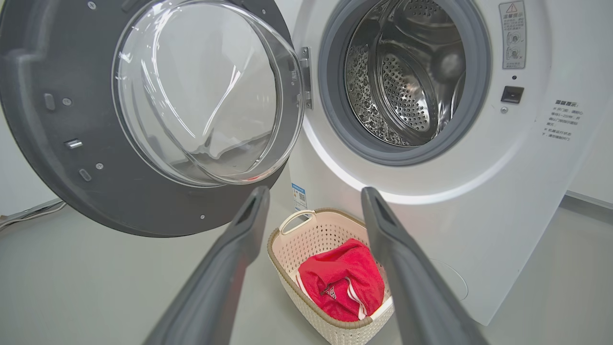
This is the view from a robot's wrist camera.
Q1. How much distance separates the camera from the spot at pixel (218, 80) (mm)? Roughly is fine.
A1. Approximately 349 mm.

Q2. I'd like to know the distance between the washing machine at (479, 191) and the bare steel drum at (407, 81). Use mm. Roughly is fine.
A2. ~220 mm

Q3. Which one is more distant from the lens: the bare steel drum at (407, 81) or the spot at pixel (355, 293)?
A3. Farther: the spot at pixel (355, 293)

Q4. Which of the spot at pixel (410, 195) and the spot at pixel (469, 87) is at the greater distance from the camera?
A4. The more distant is the spot at pixel (410, 195).

